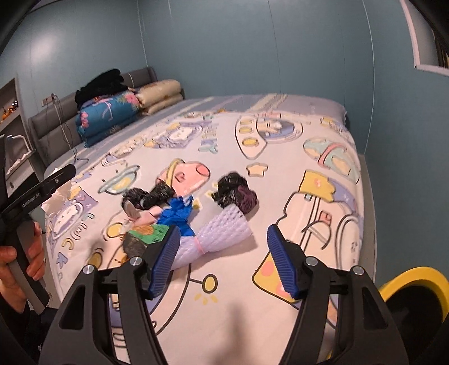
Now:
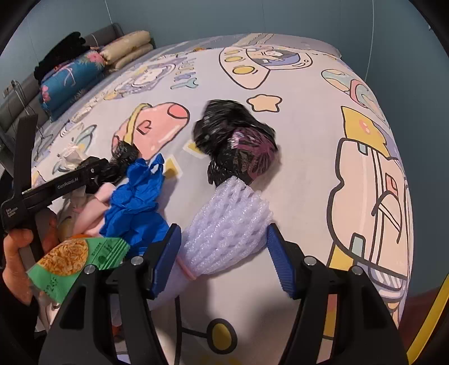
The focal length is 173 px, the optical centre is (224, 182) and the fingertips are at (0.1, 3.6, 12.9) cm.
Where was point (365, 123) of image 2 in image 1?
[319, 180]
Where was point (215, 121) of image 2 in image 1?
[224, 182]
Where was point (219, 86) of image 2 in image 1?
[231, 153]
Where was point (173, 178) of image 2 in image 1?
[197, 209]
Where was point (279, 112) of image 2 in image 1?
[263, 177]
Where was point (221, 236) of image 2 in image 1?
[220, 234]
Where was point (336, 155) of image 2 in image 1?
[287, 201]
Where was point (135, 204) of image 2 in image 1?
[176, 217]
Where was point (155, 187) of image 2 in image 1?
[187, 211]
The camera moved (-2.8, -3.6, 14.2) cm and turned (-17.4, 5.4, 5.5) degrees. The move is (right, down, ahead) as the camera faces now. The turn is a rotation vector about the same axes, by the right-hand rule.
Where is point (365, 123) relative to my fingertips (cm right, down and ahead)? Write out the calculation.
Same point in image 1: (319, 180)
Lens distortion: too large to triangulate
Estimated depth ≈ 15.6 cm
Right of the camera ≈ 18.0 cm
Down from the camera ≈ -7.6 cm
From the fingertips = (right, down, depth) - fingertips = (18.0, -7.6, 15.6) - (0.1, 3.6, 12.9) = (17.9, -11.2, 2.7) cm
Between the fingers? no
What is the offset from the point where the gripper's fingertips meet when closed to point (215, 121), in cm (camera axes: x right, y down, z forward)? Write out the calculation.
Same point in image 1: (224, 182)
Lens distortion: too large to triangulate
Estimated depth ≈ 13.2 cm
Right of the camera ≈ -0.8 cm
Down from the camera ≈ -4.8 cm
From the fingertips = (right, down, depth) - fingertips = (-0.8, -4.8, 13.2) - (0.1, 3.6, 12.9) = (-0.9, -8.4, 0.3) cm
Between the fingers? no
